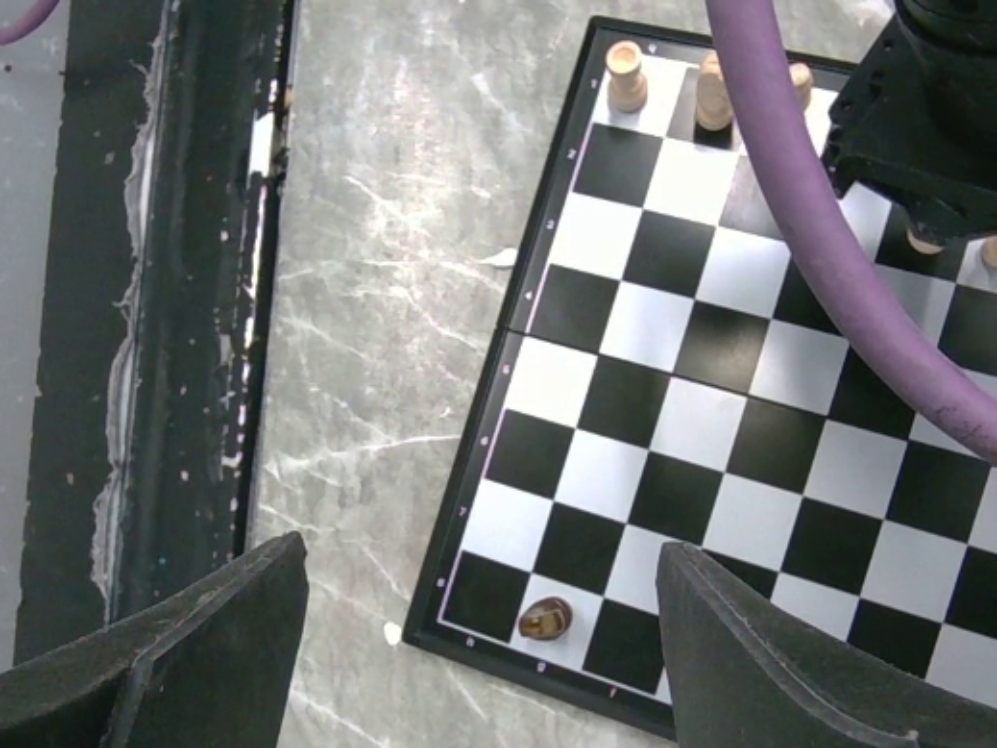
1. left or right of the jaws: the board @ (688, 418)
The board @ (688, 418)? right.
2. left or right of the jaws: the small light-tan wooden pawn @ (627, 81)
The small light-tan wooden pawn @ (627, 81)? right.
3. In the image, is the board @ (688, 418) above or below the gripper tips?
The board @ (688, 418) appears above the gripper tips in the image.
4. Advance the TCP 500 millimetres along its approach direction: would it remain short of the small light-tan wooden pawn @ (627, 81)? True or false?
false
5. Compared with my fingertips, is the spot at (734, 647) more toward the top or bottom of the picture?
The spot at (734, 647) is closer to the bottom edge than the fingertips.
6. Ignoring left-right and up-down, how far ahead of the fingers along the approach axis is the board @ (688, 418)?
15.0 centimetres forward.
